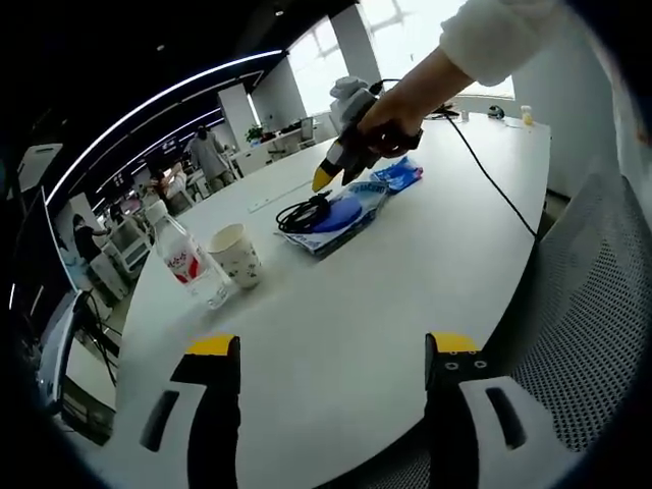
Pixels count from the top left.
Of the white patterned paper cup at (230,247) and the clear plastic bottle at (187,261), the white patterned paper cup is less tall.
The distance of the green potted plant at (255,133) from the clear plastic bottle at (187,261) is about 373.8 centimeters.
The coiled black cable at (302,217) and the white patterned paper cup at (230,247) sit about 17.4 centimeters from each other.
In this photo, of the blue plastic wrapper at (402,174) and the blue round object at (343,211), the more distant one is the blue plastic wrapper.
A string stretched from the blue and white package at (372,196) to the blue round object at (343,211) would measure 6.9 centimeters.
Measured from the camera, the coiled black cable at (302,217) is 40.3 centimeters away.
